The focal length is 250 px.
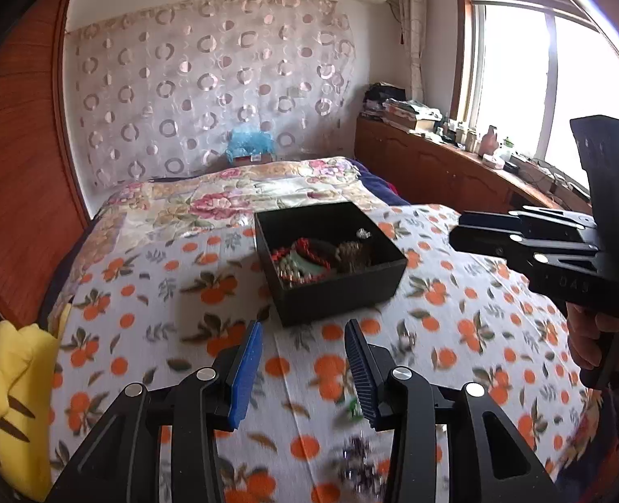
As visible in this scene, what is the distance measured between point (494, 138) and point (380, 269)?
63.58 inches

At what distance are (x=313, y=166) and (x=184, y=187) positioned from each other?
28.36 inches

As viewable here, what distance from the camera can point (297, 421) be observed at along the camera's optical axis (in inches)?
6.26

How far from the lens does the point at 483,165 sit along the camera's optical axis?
110.1cm

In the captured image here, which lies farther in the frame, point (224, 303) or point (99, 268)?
point (99, 268)

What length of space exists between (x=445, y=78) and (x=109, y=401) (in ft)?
7.84

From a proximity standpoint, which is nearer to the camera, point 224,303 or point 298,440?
point 298,440

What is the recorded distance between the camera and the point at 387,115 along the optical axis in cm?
173.7

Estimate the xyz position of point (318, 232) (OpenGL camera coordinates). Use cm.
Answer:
(1.2, 2.5, -32.0)

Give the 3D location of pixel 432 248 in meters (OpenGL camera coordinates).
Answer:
(0.189, 0.006, -0.352)

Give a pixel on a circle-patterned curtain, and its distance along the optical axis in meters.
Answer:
(207, 89), 1.482 meters

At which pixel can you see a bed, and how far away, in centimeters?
(448, 313), 25.2 centimeters

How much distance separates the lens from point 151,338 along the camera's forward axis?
7.93 inches

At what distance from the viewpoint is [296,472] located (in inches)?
4.93

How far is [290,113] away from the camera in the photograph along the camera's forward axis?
6.038ft

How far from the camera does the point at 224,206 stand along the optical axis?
1.01m

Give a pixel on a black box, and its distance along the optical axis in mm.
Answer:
(337,287), 214 mm

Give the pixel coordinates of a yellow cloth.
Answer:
(17, 410)

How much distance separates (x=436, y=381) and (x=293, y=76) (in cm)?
212.5

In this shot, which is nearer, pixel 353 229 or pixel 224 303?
pixel 224 303

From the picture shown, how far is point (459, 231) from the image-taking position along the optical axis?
0.15m
